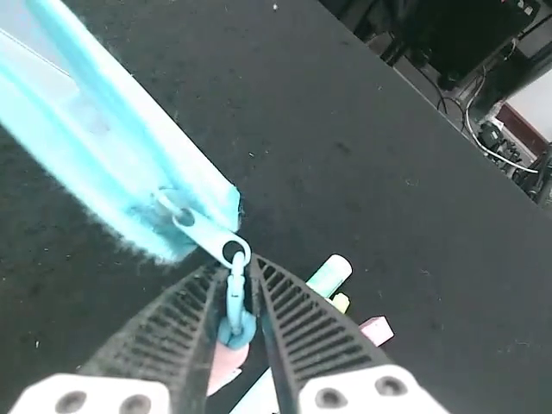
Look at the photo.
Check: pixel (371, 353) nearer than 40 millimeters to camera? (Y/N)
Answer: N
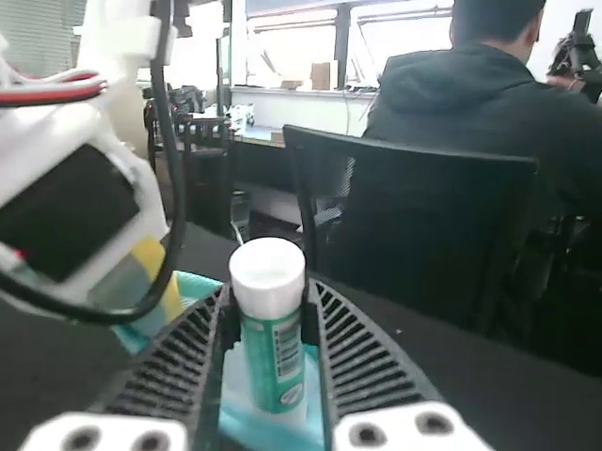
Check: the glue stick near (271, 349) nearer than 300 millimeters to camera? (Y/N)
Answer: Y
